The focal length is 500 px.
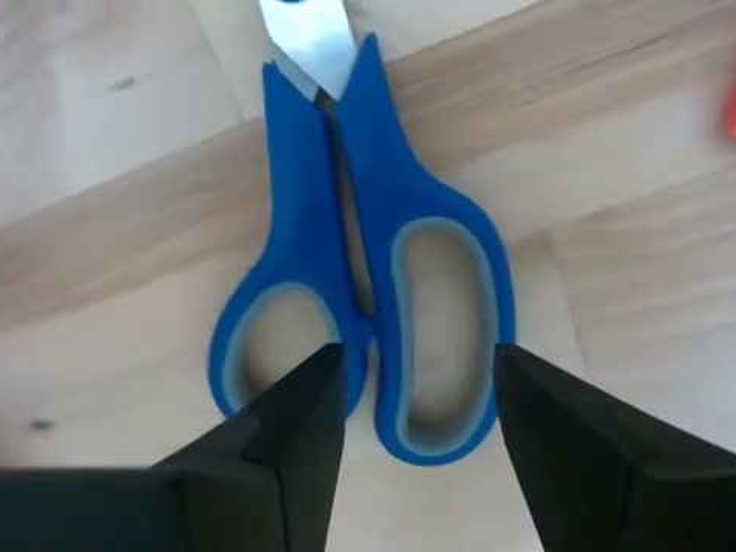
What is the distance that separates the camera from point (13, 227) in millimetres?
123

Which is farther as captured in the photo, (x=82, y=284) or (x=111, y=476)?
(x=82, y=284)

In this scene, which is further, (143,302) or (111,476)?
(143,302)

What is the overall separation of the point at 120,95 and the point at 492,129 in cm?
8.4

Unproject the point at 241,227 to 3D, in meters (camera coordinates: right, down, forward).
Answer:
(-0.031, -0.012, 0.122)

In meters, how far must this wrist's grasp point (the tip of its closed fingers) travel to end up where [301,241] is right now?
0.039

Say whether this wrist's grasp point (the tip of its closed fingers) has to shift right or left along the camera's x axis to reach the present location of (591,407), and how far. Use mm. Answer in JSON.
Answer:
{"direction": "right", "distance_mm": 21}

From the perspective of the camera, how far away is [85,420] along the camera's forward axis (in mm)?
145

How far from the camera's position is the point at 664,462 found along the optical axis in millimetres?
57

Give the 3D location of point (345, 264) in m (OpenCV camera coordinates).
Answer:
(-0.005, -0.003, 0.114)

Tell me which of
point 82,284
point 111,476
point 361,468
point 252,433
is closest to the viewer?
point 111,476

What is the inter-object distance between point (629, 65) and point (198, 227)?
10.5cm

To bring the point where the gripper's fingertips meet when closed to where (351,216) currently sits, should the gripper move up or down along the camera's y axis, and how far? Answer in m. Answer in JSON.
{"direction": "up", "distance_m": 0.034}

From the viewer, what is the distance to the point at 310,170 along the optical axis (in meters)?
0.108

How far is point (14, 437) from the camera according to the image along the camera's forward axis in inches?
5.81

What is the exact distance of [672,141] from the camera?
11.3 centimetres

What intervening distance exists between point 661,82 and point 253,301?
0.104m

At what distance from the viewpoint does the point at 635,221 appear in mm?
120

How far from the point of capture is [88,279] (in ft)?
0.420

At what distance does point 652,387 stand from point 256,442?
0.120 m

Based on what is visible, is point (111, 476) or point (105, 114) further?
point (105, 114)

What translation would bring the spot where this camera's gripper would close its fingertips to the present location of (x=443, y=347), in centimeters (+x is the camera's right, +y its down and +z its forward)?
(0.8, -0.2, 1.9)

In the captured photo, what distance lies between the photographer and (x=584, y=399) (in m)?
0.076

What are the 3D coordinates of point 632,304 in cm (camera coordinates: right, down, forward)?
(6.9, 0.7, 12.8)

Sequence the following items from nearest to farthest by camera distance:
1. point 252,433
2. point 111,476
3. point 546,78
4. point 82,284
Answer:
point 111,476 < point 252,433 < point 546,78 < point 82,284

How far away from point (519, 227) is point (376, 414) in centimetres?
5.9

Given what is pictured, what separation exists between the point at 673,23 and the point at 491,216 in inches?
2.17
